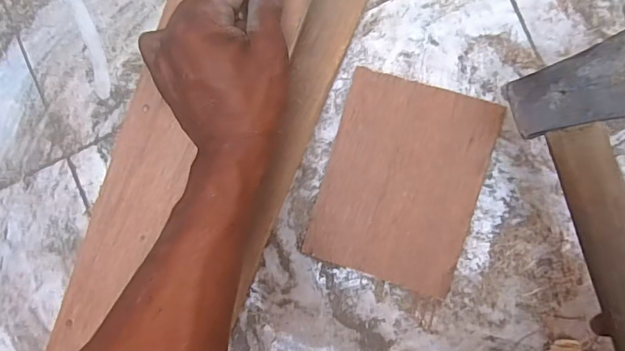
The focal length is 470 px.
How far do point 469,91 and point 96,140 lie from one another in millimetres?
324

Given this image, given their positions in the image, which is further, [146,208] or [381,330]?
[381,330]

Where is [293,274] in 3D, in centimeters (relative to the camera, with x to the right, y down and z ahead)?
(-1.6, 8.4, 39.5)

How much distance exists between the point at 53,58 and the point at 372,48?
286mm

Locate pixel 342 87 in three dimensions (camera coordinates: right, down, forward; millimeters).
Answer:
(25, -72, 385)

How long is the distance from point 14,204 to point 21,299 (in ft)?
0.29

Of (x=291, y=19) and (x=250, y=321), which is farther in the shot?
(x=250, y=321)

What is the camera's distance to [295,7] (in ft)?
1.08

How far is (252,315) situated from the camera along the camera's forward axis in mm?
400

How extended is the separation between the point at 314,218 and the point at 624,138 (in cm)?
24.4

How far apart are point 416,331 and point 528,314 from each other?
0.288ft

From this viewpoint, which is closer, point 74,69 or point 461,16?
point 461,16

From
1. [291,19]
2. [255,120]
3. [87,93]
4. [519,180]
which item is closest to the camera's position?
[255,120]

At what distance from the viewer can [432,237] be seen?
1.196 ft

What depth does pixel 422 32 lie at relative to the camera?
37.4 cm

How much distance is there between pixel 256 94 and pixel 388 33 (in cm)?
15.1

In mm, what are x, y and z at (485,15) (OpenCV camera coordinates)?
(136, -126, 366)

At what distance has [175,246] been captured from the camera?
0.815 ft

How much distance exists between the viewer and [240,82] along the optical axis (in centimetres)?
27.7

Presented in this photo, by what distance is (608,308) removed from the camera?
0.28m

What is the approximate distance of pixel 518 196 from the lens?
36.6cm

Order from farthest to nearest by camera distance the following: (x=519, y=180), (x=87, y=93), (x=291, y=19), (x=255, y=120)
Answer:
(x=87, y=93) → (x=519, y=180) → (x=291, y=19) → (x=255, y=120)

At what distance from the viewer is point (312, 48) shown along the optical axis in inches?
14.55
